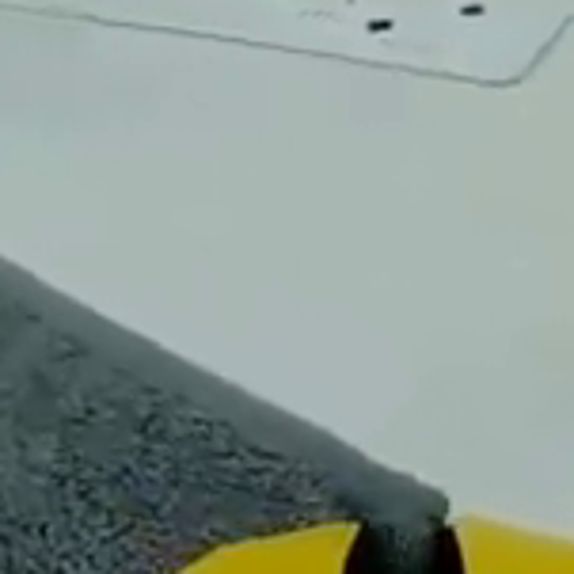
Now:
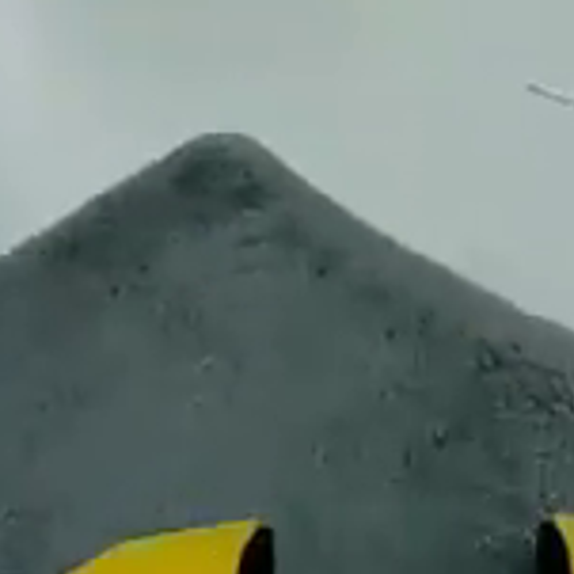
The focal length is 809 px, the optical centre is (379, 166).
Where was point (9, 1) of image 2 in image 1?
out of view
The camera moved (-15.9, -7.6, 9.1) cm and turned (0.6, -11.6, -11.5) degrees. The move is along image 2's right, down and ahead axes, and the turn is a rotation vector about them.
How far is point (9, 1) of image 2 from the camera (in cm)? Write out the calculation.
In image 1: out of view, so can't triangulate
Estimated depth ≈ 49.7 cm
